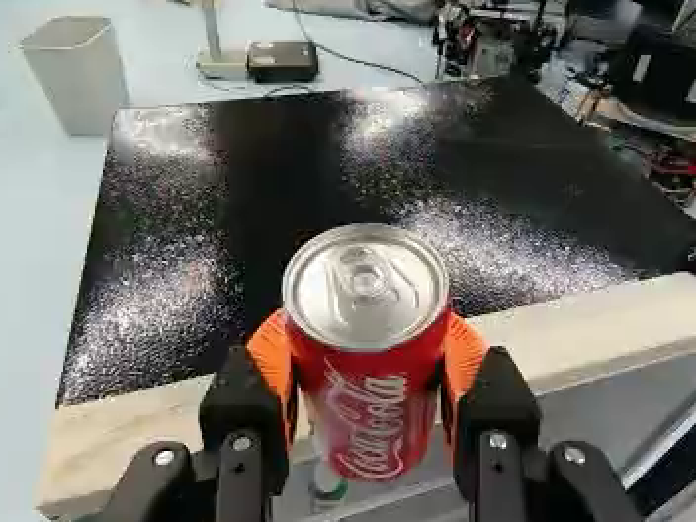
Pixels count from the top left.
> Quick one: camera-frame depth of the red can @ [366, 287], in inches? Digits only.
6.5
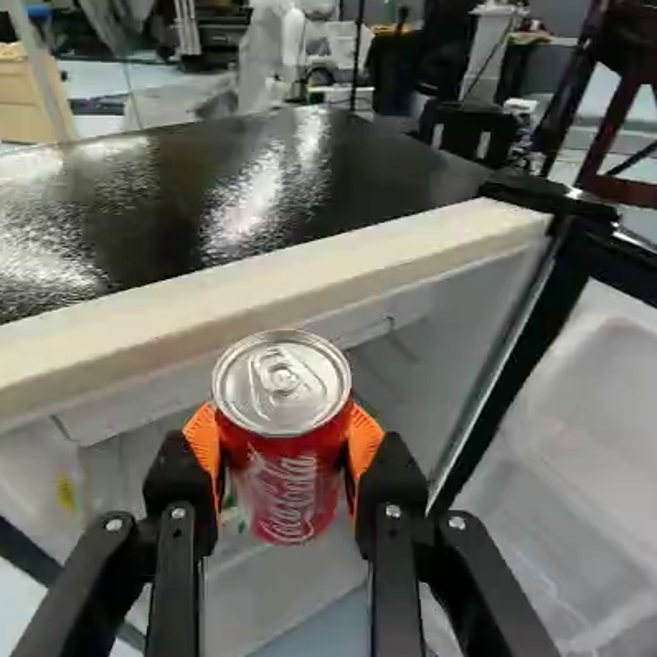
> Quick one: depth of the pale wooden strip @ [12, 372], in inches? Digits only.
7.5
